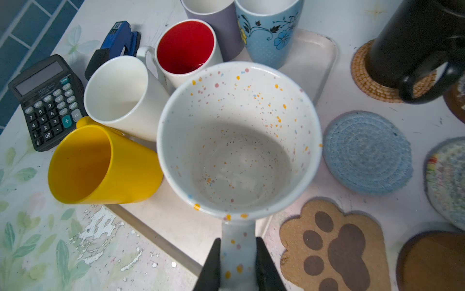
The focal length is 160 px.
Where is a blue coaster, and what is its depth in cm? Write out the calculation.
Pixel: (367, 152)
Edge pixels: (363, 111), (371, 194)
Size in pixels = √((371 - 363)² + (194 - 111)²) = 83 px
Real size ≈ 10.7 cm
Depth = focal length × real size / size in pixels = 160 × 10.7 / 83 = 20.6 cm
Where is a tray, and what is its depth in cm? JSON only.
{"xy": [181, 229], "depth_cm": 24.0}
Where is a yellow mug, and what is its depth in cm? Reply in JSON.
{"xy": [125, 170], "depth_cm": 18.1}
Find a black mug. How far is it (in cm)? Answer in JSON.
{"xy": [420, 40], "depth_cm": 17.4}
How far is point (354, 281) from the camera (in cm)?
19.0
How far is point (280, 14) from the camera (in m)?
0.173
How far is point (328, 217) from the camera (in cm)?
21.0
